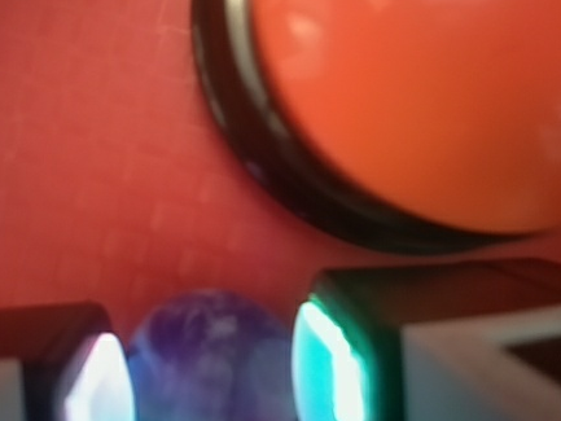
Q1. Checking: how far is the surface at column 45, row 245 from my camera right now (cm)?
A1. Around 8 cm

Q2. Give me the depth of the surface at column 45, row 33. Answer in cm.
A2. Around 8 cm

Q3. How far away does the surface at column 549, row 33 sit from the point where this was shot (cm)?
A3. Around 5 cm

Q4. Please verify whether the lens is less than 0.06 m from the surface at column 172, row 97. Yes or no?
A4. No

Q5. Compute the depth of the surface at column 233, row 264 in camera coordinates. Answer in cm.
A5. Around 9 cm

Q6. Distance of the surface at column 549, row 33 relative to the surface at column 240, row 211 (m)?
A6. Around 0.06 m

